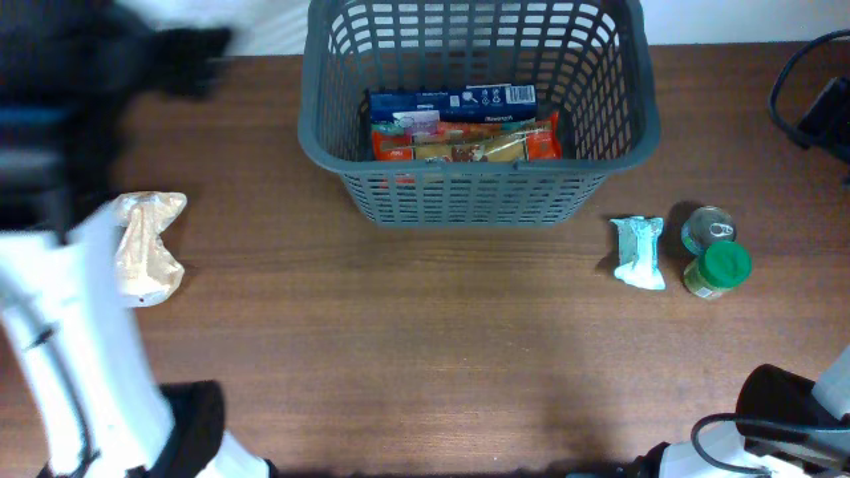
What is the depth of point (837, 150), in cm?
53.4
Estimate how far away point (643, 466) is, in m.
0.704
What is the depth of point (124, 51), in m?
0.398
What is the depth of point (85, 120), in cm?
32.3
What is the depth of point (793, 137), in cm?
56.4
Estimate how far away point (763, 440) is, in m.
0.466
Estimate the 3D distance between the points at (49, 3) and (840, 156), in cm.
60.9
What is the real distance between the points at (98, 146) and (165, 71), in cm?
16.2
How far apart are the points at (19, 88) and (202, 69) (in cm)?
16.5
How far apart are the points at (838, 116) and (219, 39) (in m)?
0.533
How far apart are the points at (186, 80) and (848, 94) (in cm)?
57.5
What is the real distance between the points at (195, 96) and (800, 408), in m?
0.523
